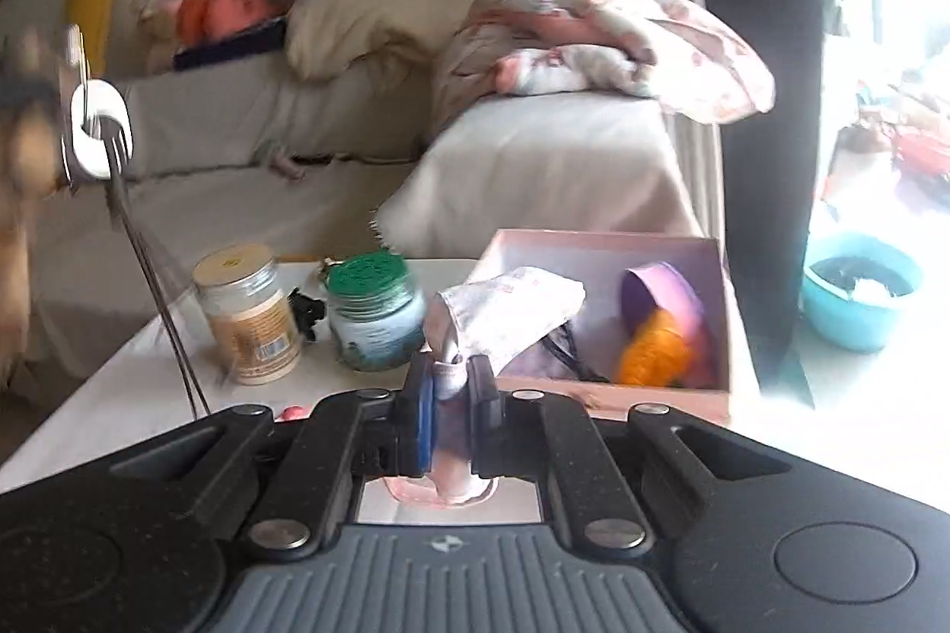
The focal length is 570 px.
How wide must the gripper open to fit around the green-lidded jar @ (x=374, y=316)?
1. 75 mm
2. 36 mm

1. 75 mm

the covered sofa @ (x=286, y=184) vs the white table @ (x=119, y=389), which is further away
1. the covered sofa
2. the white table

1. the covered sofa

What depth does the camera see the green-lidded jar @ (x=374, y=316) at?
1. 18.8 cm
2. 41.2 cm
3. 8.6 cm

2. 41.2 cm

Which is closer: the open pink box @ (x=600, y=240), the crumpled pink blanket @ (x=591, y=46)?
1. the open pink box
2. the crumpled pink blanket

1. the open pink box

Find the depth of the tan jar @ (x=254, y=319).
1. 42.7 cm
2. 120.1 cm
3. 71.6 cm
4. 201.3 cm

1. 42.7 cm

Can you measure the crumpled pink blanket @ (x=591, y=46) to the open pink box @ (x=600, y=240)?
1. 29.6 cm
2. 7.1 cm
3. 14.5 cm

1. 29.6 cm

